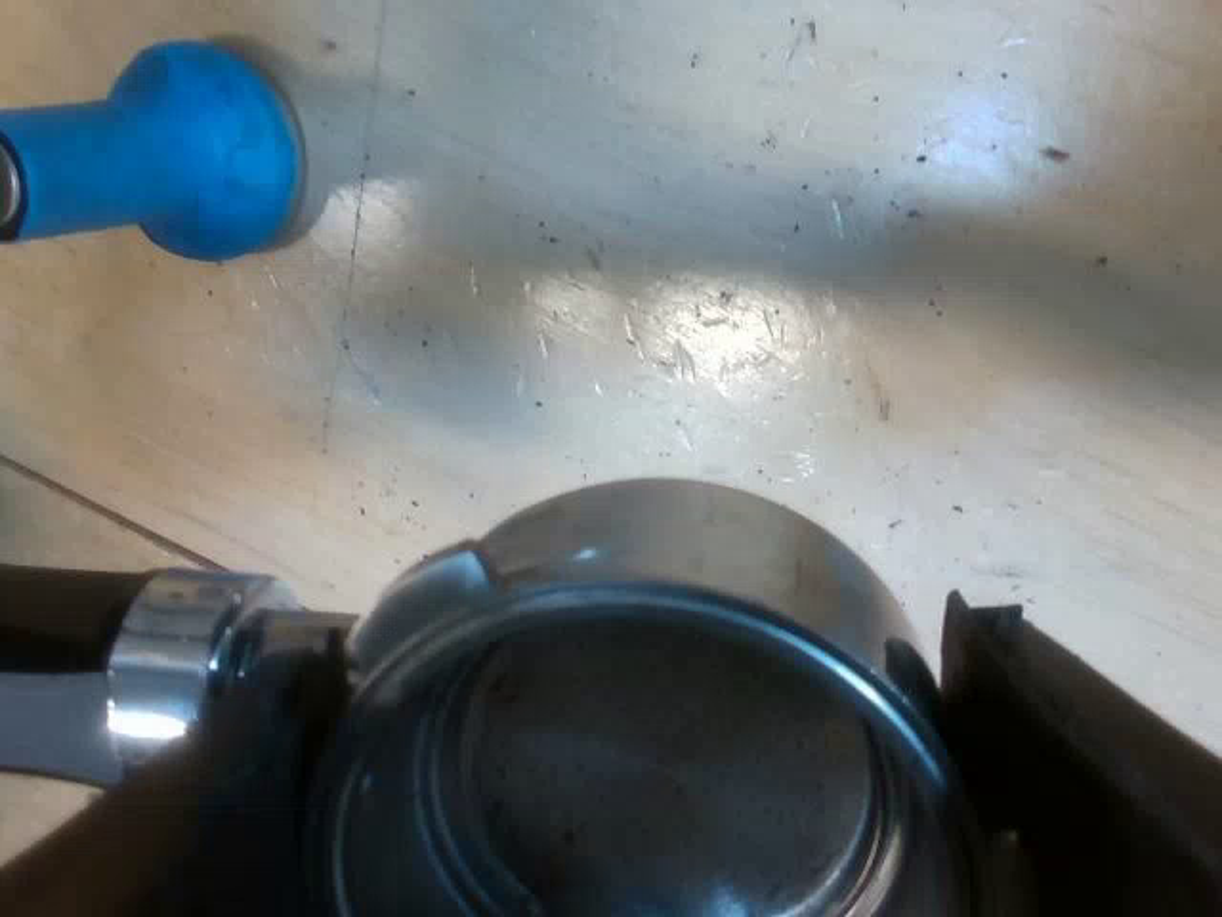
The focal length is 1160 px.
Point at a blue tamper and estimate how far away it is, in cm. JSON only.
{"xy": [182, 144], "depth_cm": 25.2}
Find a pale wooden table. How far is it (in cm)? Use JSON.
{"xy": [764, 287], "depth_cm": 24.8}
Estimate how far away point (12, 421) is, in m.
0.343
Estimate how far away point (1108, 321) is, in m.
0.225
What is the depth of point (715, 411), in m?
0.261
